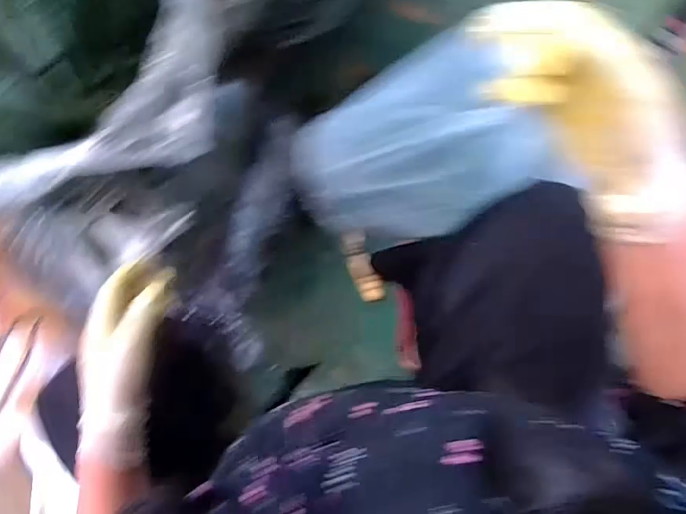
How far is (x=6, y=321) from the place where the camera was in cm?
57.4

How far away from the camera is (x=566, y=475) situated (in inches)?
6.27

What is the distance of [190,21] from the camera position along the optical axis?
1.318 feet

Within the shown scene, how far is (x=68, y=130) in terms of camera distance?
395 mm

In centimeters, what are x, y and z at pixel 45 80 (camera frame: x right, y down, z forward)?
(-29.0, -16.8, 37.4)

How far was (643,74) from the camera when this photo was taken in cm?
19.9

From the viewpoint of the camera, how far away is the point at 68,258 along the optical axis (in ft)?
1.968

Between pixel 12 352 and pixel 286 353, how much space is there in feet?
1.576

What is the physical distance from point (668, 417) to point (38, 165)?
1.842ft

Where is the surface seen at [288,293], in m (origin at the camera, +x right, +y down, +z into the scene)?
(-0.097, 0.065, 0.857)

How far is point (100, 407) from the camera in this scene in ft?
1.085

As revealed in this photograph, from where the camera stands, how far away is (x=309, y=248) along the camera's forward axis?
0.856 m

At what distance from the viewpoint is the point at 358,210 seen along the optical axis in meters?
0.500

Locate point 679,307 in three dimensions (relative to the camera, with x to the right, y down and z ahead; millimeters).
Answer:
(199, 29, 234)

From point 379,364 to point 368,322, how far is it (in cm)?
7.6
